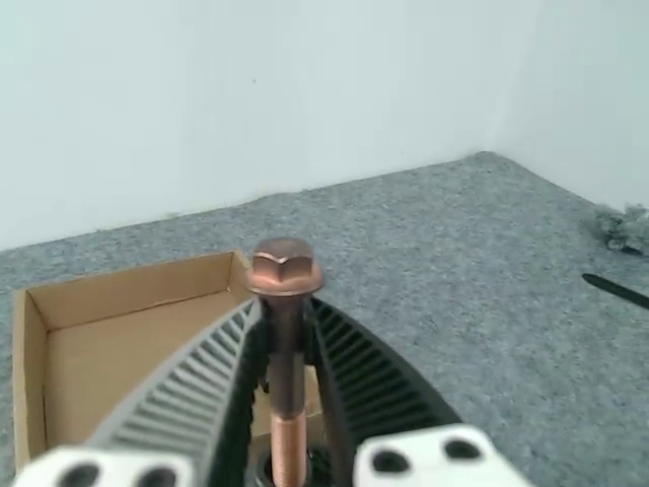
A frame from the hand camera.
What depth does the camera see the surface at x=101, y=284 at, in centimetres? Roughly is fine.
31 centimetres
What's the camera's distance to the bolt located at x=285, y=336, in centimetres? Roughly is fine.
12 centimetres
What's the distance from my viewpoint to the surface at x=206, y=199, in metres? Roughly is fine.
0.47 metres
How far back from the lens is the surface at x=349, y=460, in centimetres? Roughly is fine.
8 centimetres
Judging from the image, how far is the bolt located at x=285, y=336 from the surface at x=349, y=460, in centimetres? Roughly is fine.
4 centimetres
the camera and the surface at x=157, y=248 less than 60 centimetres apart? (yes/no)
yes
